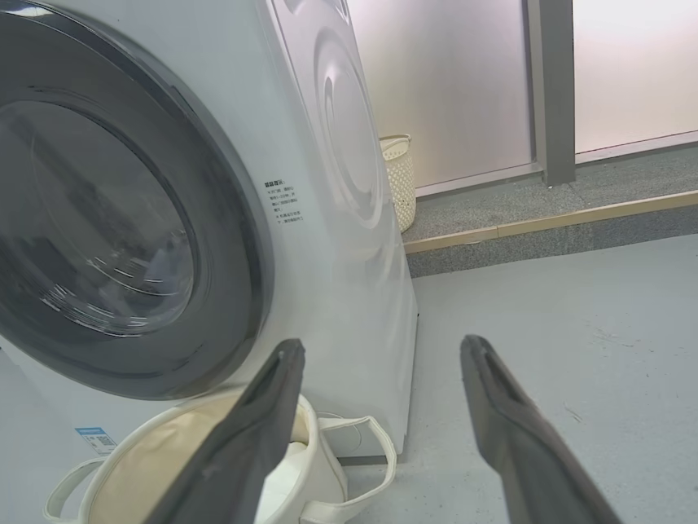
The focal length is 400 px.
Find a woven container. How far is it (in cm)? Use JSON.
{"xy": [393, 143], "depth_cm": 114.8}
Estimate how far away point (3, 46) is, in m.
0.36
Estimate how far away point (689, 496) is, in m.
0.53
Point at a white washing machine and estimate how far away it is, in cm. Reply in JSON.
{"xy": [125, 169], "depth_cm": 45.8}
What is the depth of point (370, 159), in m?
0.70
